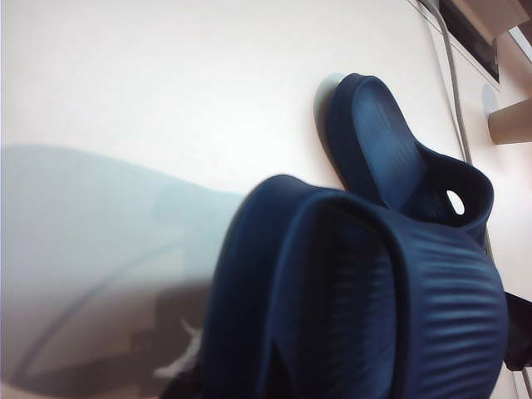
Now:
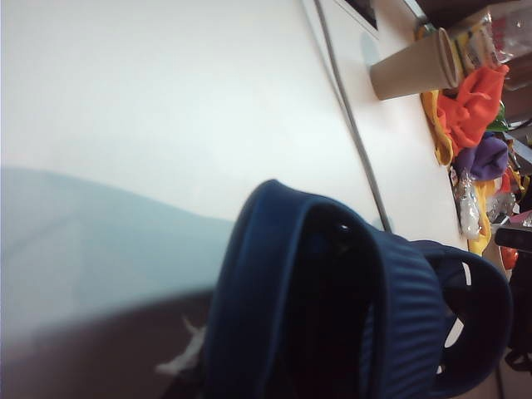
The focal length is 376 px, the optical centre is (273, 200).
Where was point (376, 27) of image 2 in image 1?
[497, 80]
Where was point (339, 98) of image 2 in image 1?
[458, 136]
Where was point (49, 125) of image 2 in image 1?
[282, 121]
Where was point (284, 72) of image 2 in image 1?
[417, 109]
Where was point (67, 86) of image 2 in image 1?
[292, 100]
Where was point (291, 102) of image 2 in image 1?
[419, 132]
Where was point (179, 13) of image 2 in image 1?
[353, 60]
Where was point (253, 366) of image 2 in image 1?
on the gripper
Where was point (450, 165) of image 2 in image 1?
out of view
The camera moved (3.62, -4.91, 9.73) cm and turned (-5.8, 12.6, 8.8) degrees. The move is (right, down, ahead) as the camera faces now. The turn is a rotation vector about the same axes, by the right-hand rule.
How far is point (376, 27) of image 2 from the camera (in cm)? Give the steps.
Match in image 1: (497, 80)
Lens distortion: small
With the camera's turn undone = (497, 80) rotated by (5.8, -12.6, -8.8) degrees = (381, 25)
Parallax in x = 381 - 376 = 5 px, too small to triangulate
Depth ≈ 59.0 cm
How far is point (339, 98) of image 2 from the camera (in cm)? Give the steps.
Match in image 1: (458, 136)
Lens distortion: small
With the camera's turn undone = (458, 136) rotated by (5.8, -12.6, -8.8) degrees = (354, 82)
Parallax in y = 82 - 98 = -16 px
Pixels from centre = 82 - 200 = -118 px
Depth = (focal length · move down - pixels from centre · move ahead) / parallax = (376 · (-4.91) - (-118) · 9.73) / (-16) = (-1846.16 - (-1148.14)) / (-16) = -698.02 / (-16) = 43.6 cm
